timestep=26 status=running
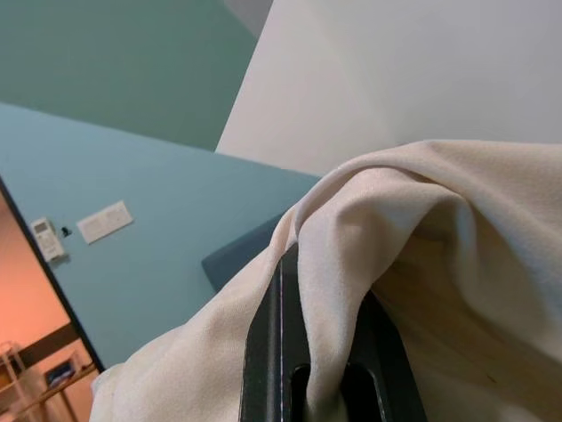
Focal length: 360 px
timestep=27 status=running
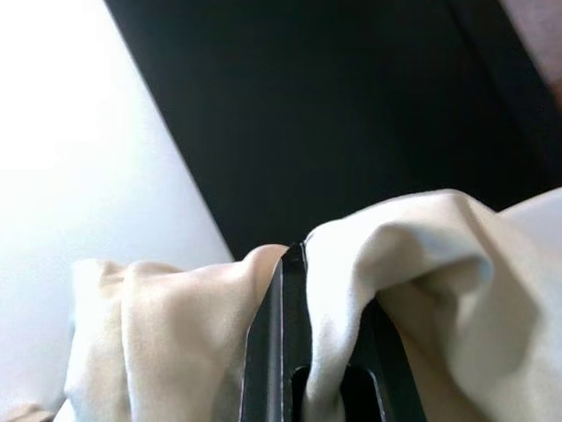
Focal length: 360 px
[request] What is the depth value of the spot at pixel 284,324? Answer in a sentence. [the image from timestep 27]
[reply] The range from the camera to the spot at pixel 284,324 is 67 mm.
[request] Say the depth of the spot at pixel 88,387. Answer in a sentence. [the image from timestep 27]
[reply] The spot at pixel 88,387 appears at a camera distance of 82 mm.
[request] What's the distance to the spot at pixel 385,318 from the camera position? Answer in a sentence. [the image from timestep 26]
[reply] The camera is separated from the spot at pixel 385,318 by 75 mm.
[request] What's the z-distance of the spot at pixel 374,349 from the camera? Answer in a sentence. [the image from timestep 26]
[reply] The distance between the lens and the spot at pixel 374,349 is 67 mm.
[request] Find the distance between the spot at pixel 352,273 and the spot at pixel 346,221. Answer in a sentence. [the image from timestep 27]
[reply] The straight-line distance between the spot at pixel 352,273 and the spot at pixel 346,221 is 17 mm.
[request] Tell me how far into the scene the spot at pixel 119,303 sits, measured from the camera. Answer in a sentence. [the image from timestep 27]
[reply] The z-distance from the camera to the spot at pixel 119,303 is 91 mm.
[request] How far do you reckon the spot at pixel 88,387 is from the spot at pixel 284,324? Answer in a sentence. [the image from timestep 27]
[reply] Between the spot at pixel 88,387 and the spot at pixel 284,324, the distance is 50 mm.
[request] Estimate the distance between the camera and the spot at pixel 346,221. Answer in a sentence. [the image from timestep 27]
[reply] Along the camera's viewing axis, the spot at pixel 346,221 is 80 mm out.
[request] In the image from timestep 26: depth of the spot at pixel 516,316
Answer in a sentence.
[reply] The depth of the spot at pixel 516,316 is 79 mm.
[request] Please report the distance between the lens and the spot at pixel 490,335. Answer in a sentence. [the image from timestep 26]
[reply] The distance between the lens and the spot at pixel 490,335 is 84 mm.
